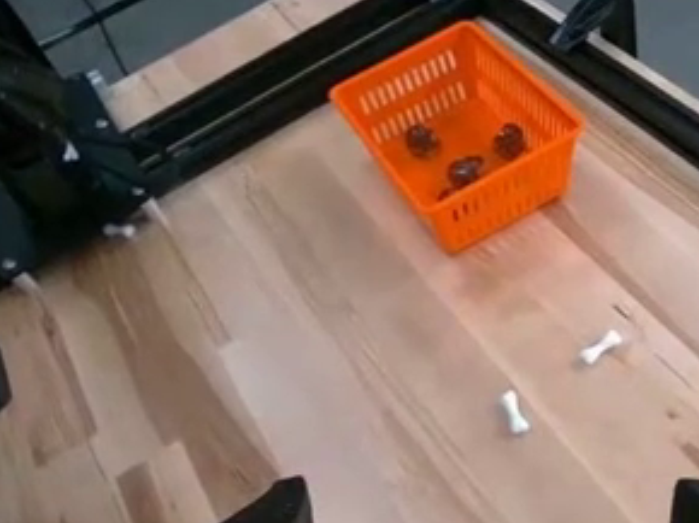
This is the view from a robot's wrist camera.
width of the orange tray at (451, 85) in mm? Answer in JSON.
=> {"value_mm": 120}
